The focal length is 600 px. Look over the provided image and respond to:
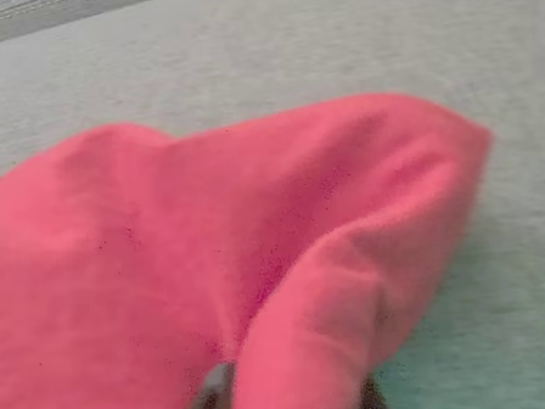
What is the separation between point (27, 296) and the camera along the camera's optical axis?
9.8 cm

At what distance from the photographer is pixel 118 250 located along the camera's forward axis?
106 millimetres

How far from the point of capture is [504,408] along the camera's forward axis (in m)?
0.095

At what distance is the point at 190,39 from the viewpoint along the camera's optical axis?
234mm

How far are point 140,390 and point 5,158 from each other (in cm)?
13.1

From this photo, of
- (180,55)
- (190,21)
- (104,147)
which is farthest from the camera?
(190,21)

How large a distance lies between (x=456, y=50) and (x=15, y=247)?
5.15 inches

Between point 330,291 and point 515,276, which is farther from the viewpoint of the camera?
point 515,276

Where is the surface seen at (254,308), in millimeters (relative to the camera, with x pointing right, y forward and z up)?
(-3, 98, -17)

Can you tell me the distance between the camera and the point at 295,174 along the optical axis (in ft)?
0.343

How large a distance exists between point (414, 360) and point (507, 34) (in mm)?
113

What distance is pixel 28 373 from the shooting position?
0.288 ft

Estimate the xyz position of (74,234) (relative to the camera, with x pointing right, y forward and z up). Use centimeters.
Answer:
(-3.5, 10.8, -0.5)

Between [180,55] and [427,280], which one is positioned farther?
[180,55]

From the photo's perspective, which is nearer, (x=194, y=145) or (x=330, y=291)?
(x=330, y=291)

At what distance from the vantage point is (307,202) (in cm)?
10.4

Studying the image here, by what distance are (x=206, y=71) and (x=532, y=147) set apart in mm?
108

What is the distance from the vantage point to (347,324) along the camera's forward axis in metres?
0.083

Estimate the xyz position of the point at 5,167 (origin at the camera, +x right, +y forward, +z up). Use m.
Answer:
(-0.082, 0.190, 0.011)

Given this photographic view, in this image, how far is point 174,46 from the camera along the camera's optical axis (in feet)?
0.760

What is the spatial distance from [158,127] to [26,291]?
94 mm

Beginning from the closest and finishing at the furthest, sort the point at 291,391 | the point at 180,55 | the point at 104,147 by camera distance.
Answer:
the point at 291,391
the point at 104,147
the point at 180,55

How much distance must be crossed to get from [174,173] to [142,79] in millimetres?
114
